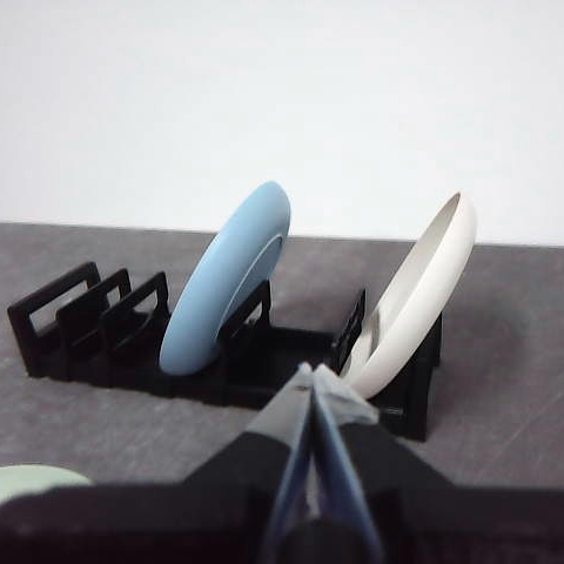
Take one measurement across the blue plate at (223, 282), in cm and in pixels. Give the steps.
Actual size: about 18.6 cm
Opposite edges: (164, 372), (285, 193)
Size in the image = sqrt((285 - 164)^2 + (372 - 193)^2) = 216 px
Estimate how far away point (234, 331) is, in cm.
47.5
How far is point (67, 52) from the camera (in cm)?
84.7
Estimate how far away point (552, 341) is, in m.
0.541
